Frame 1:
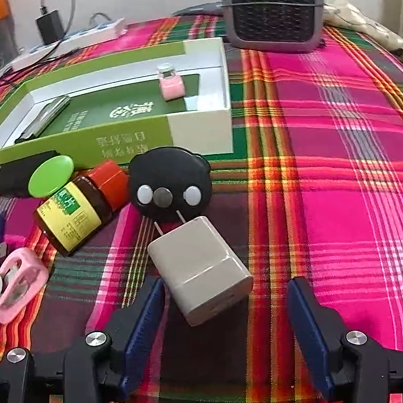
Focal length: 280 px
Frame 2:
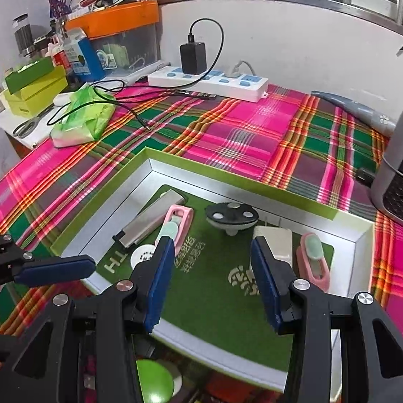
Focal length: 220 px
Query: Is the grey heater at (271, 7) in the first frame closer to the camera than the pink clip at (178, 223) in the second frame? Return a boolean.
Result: False
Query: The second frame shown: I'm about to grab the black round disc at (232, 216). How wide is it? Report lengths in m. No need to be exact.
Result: 0.03 m.
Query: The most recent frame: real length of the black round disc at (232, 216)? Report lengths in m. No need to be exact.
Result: 0.04 m.
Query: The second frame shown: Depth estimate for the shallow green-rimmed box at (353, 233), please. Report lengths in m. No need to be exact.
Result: 0.17 m.
